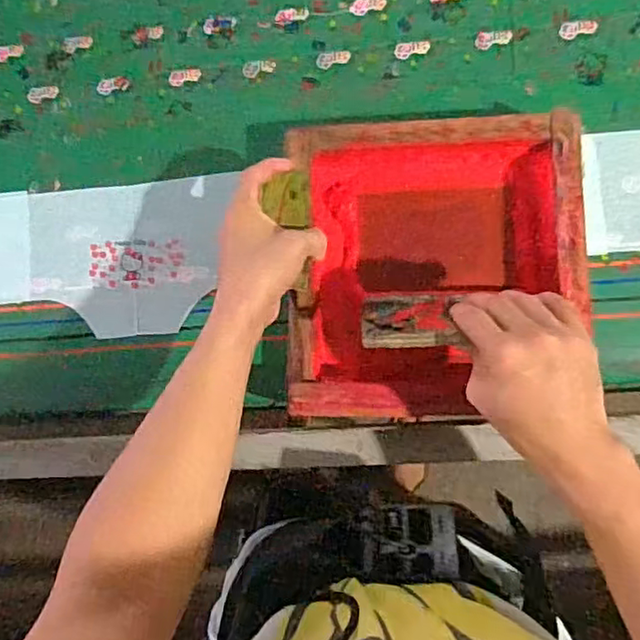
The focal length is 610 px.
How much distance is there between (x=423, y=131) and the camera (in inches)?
21.56

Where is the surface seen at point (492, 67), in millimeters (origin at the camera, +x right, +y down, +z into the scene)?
(163, -240, 585)

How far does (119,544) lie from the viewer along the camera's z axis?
383mm

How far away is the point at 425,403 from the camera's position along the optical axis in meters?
0.518

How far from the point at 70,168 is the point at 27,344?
18.6cm

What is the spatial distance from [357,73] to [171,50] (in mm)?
192

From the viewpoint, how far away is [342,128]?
0.545 metres

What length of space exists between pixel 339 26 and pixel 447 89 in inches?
4.91

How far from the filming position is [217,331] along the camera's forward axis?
448mm

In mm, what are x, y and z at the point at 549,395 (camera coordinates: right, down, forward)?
(150, 50, 411)

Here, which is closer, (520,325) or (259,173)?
(520,325)

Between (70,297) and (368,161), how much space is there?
323 mm

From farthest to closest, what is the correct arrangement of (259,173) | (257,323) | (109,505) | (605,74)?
(605,74), (259,173), (257,323), (109,505)

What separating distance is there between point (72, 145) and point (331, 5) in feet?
0.979

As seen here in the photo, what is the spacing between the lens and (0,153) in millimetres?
616

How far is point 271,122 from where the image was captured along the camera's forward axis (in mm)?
602

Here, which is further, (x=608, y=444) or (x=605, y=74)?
(x=605, y=74)

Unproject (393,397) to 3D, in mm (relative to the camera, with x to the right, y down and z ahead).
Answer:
(62, 66, 525)

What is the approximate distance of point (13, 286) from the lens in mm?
604

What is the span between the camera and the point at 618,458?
0.414 meters

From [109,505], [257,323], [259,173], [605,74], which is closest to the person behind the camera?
[109,505]

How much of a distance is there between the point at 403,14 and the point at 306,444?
0.427 metres
